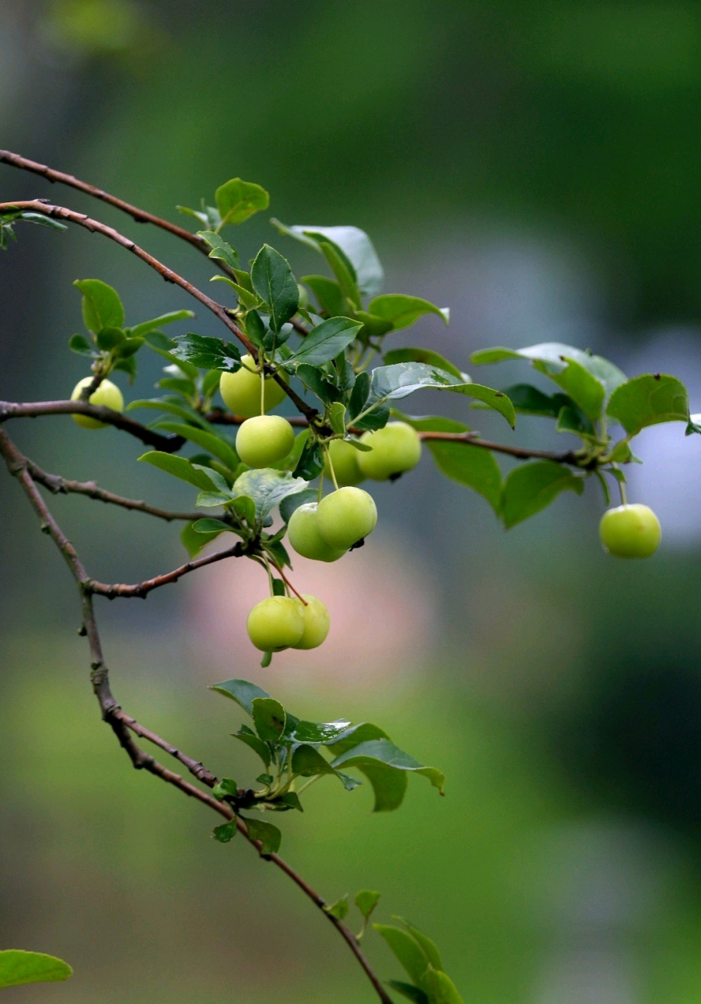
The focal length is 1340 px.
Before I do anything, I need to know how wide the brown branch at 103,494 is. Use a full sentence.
From the image, the width of the brown branch at 103,494 is estimated at 5 mm.
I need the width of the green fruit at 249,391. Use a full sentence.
The green fruit at 249,391 measures 24 mm across.
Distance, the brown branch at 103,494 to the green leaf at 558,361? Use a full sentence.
The straight-line distance between the brown branch at 103,494 and the green leaf at 558,361 is 208 mm.
